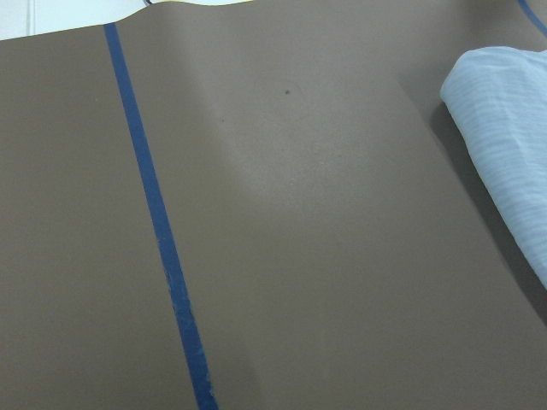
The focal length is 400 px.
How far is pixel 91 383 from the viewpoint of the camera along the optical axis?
212 millimetres

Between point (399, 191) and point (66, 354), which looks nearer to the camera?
point (66, 354)

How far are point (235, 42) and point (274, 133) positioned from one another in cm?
10.3

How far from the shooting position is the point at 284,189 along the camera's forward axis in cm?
27.8

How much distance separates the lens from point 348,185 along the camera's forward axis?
28.5 centimetres

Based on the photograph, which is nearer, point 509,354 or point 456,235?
point 509,354

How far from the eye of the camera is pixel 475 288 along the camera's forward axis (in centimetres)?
25.6

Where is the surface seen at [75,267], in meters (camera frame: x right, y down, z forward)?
(-0.120, 0.037, 0.240)

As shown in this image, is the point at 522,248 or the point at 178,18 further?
the point at 178,18

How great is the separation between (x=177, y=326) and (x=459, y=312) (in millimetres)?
172

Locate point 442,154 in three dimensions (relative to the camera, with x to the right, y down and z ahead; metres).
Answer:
(0.130, -0.041, 0.308)

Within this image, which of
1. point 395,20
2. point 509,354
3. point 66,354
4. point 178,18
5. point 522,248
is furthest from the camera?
point 395,20

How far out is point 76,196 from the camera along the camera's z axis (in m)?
0.262

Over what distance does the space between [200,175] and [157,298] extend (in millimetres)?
89

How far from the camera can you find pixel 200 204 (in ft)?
0.876

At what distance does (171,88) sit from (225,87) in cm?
4.2

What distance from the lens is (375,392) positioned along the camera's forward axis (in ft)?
0.725

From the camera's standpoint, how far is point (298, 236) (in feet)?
0.861

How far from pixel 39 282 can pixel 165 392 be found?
0.099 metres

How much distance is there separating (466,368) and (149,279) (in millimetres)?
194

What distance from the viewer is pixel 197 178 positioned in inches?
10.88

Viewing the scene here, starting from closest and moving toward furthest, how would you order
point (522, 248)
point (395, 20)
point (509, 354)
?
point (509, 354), point (522, 248), point (395, 20)

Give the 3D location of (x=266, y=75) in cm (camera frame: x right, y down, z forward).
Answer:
(-0.6, -10.9, 32.9)
